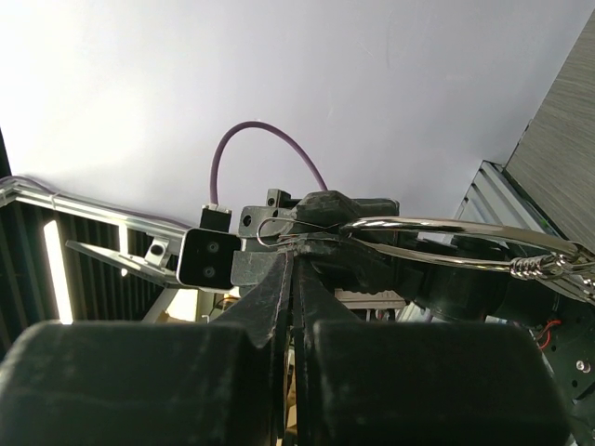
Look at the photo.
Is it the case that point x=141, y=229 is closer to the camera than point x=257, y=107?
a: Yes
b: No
b
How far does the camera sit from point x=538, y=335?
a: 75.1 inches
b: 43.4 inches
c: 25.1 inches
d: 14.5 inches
d
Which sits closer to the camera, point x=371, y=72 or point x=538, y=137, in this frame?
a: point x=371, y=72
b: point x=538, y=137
b
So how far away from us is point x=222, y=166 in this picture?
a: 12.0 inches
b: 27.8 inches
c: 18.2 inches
b
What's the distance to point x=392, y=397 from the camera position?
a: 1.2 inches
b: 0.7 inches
a
